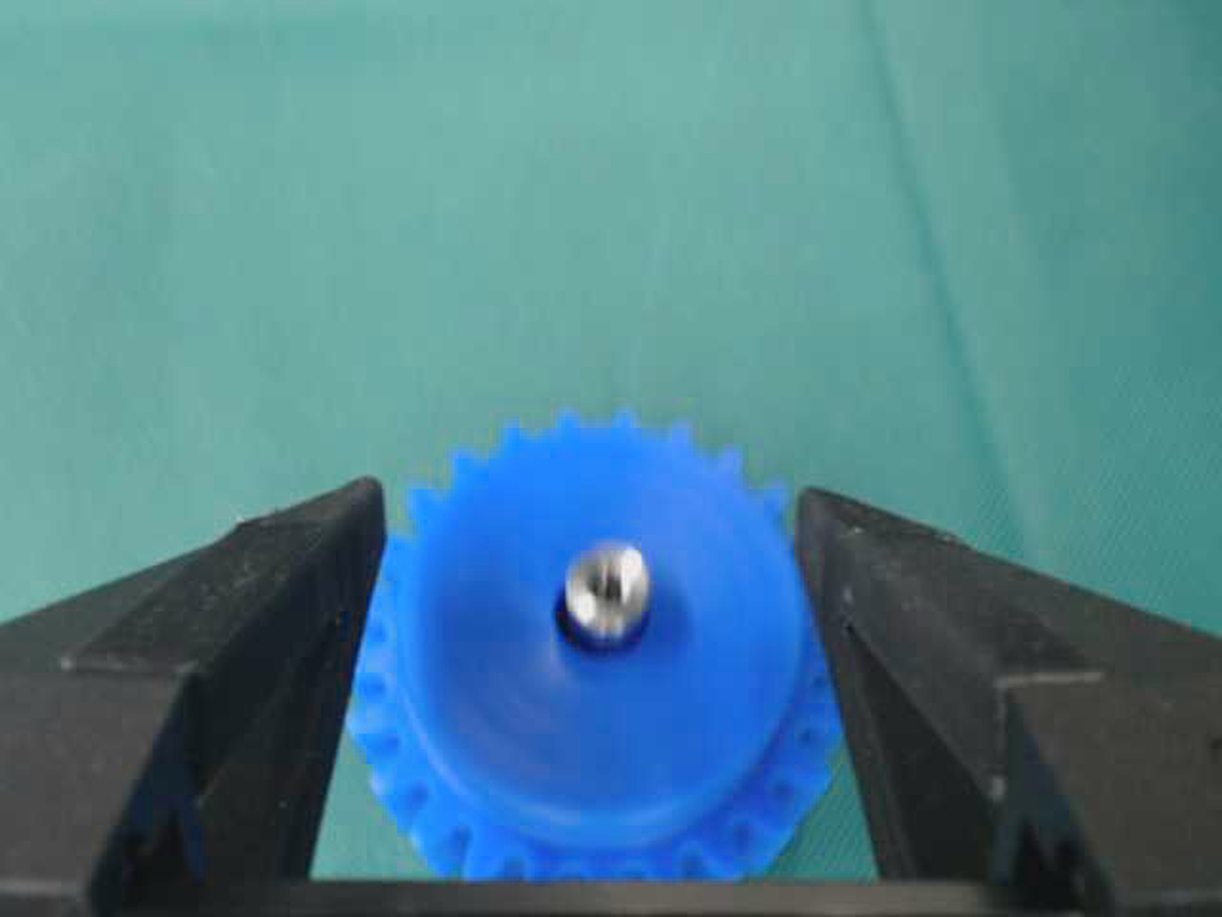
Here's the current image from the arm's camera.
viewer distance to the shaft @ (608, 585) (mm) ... 175
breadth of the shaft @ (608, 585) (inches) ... 0.5
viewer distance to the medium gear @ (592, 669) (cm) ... 17.5
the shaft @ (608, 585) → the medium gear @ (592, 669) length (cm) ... 1.2
